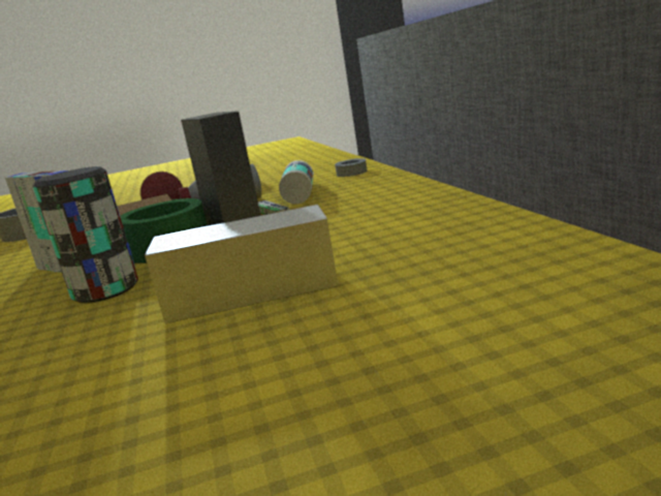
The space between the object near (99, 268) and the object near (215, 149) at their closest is 118mm.
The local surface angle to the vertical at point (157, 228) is 0 deg.
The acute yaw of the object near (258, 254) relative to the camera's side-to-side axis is 10 deg.
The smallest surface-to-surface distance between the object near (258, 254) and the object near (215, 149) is 155mm.
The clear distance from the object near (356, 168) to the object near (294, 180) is 46mm.
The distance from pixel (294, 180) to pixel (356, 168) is 167mm.
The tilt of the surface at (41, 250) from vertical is 0 deg.
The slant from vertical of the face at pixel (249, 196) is 0 deg.
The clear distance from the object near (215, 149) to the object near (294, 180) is 78mm.
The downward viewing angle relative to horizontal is 18 deg.
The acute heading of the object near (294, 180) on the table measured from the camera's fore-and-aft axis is 3 deg.
